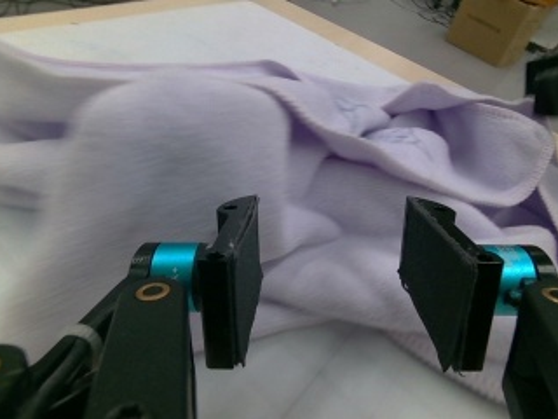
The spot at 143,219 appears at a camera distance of 12 cm.
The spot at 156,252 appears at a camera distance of 8 cm.
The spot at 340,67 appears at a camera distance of 34 cm.
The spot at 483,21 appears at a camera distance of 221 cm.
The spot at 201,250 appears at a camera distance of 8 cm.
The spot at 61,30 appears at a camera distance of 29 cm.
